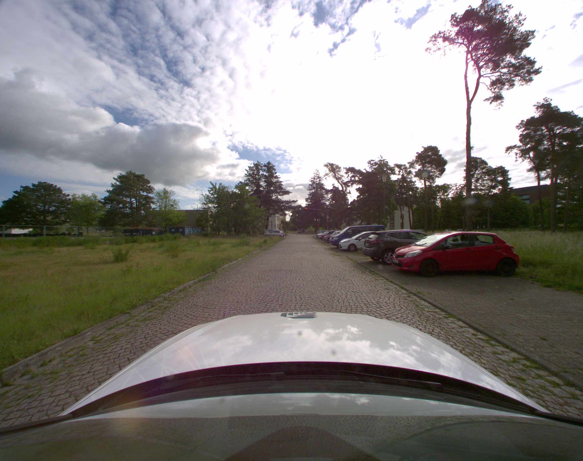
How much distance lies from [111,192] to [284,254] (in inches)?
2735

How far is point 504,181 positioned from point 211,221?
222 ft

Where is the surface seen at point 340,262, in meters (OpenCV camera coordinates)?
(2.18, 1.62, 10.69)

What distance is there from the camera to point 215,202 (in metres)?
39.2

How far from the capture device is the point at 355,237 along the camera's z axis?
54.1 feet

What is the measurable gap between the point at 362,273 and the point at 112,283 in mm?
8003

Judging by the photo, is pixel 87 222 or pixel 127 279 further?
pixel 87 222

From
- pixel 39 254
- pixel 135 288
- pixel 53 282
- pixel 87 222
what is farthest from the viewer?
pixel 87 222

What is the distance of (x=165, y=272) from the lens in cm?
785

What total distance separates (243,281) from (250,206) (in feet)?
116

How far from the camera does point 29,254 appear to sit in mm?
13049

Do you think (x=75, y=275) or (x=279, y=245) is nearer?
(x=75, y=275)

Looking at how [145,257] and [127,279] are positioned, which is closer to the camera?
[127,279]

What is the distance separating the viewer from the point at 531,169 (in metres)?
37.7

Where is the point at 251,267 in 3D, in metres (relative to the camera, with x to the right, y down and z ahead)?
(-1.87, 1.59, 9.27)

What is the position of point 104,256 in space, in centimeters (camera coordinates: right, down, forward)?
(-1085, 154, 1239)

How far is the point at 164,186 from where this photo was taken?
6860 cm

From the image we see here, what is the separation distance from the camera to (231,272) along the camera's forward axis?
8.54 metres

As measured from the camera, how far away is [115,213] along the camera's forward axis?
5754 centimetres

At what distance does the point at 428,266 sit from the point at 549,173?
4994 centimetres

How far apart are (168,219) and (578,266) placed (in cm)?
7832

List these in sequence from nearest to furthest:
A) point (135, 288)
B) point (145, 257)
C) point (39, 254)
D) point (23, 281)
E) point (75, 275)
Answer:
1. point (135, 288)
2. point (23, 281)
3. point (75, 275)
4. point (145, 257)
5. point (39, 254)

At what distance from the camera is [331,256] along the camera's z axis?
13164mm
